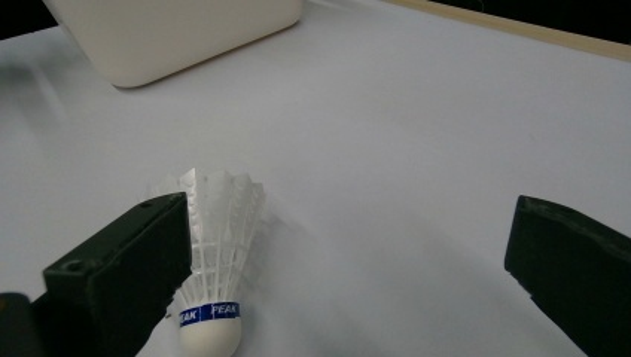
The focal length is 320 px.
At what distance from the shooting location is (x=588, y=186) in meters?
0.187

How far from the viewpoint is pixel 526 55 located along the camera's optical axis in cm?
30.0

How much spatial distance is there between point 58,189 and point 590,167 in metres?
0.355

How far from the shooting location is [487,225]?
6.97 inches

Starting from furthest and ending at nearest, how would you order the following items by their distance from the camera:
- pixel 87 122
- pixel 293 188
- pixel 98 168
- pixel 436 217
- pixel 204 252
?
pixel 87 122, pixel 98 168, pixel 293 188, pixel 436 217, pixel 204 252

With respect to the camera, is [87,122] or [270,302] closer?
[270,302]

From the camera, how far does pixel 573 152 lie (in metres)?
0.206

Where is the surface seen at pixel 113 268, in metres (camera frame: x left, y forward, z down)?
(0.035, 0.056, 0.016)

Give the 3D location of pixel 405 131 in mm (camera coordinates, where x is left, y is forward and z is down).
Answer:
(-67, 238, -34)

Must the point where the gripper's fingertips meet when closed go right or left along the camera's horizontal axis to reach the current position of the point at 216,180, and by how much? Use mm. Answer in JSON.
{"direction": "left", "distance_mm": 54}

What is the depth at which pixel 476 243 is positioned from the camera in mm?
170

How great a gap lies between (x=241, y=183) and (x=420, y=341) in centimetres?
10.7

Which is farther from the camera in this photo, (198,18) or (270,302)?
(198,18)

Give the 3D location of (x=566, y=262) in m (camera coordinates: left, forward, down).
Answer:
(-0.053, 0.067, 0.018)

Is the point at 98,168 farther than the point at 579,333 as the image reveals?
Yes

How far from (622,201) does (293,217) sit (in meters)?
0.184

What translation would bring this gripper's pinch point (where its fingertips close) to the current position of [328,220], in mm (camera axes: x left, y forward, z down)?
(1, 78, 18)

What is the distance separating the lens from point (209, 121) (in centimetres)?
27.1

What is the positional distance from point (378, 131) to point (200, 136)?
140 mm

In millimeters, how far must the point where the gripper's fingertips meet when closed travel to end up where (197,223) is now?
69

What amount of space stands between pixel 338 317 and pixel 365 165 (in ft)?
0.332

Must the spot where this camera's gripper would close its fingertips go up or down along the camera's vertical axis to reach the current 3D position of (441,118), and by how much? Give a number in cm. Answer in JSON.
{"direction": "up", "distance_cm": 5.2}

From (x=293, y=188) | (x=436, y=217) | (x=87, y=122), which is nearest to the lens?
(x=436, y=217)

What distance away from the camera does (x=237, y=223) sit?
15.0 cm

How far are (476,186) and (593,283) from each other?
0.141m

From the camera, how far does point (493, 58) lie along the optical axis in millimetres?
301

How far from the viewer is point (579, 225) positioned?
0.215ft
